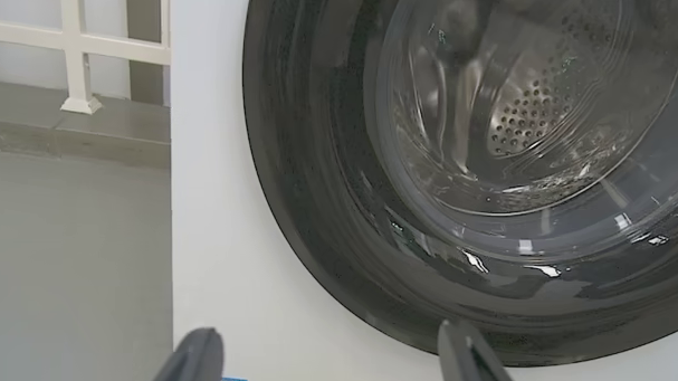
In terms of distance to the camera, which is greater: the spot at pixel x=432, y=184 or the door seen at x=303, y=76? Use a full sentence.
In this photo, of the spot at pixel x=432, y=184 and the door seen at x=303, y=76, the more distant one is the spot at pixel x=432, y=184.
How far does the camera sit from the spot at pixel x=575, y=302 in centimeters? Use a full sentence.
Relative to the camera, the spot at pixel x=575, y=302 sits at a depth of 47.7 centimetres.
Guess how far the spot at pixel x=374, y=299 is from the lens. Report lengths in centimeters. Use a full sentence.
The image puts the spot at pixel x=374, y=299 at a depth of 46.3 centimetres.
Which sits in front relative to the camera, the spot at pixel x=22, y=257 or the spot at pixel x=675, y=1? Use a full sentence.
Of the spot at pixel x=22, y=257 and the spot at pixel x=675, y=1, nearest the camera position is the spot at pixel x=675, y=1.
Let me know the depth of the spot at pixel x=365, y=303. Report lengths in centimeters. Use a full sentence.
Along the camera's viewing axis, the spot at pixel x=365, y=303 is 46.4 centimetres out.
